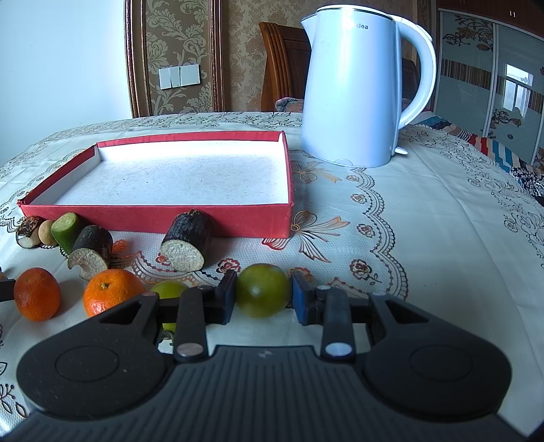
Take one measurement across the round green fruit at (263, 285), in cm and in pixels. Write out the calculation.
True size ~ 3.0 cm
Edges: (263, 263), (263, 318)
Apparent size = 318 - 263 = 55 px
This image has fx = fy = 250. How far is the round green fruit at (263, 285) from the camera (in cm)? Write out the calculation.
Distance from the camera = focal length * true size / apparent size = 250 * 3.0 / 55 = 13.6 cm
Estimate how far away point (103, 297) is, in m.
0.12
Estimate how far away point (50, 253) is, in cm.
18.9
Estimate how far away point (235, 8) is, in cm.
90.4
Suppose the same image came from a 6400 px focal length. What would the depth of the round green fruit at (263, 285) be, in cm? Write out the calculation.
Distance from the camera = focal length * true size / apparent size = 6400 * 3.0 / 55 = 349.1 cm
